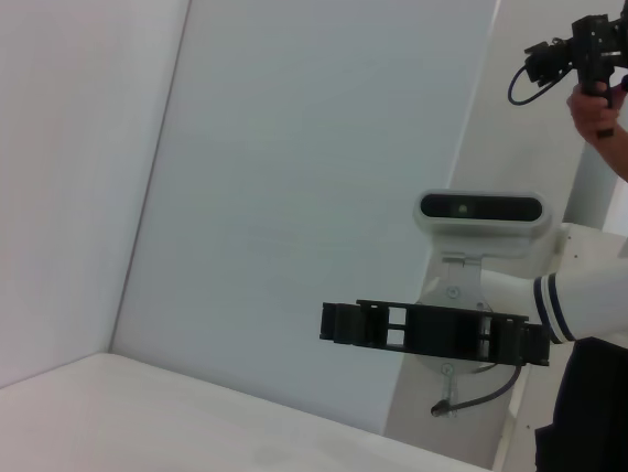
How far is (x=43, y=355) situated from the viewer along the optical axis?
76.1cm

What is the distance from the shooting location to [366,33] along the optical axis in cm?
86.7

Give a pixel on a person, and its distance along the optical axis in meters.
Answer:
[606,418], 1.094 meters

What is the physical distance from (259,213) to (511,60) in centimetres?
130.3

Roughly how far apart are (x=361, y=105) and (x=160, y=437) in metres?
0.47

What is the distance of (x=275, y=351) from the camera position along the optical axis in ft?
2.90

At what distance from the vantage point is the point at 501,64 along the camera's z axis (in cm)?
192.8

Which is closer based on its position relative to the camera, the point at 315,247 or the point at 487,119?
the point at 315,247

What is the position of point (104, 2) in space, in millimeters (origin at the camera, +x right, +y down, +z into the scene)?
(-217, -242, 704)

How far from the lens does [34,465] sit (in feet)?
1.83

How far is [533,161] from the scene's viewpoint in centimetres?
187.7

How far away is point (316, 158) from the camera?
0.88 metres

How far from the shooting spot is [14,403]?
67.3 centimetres

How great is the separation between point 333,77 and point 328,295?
11.11 inches

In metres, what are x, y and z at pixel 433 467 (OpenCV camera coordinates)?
(0.142, 0.274, 0.798)

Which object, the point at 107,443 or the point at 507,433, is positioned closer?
the point at 107,443

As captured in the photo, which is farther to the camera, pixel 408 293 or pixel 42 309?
pixel 408 293

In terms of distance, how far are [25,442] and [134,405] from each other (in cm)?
16.3
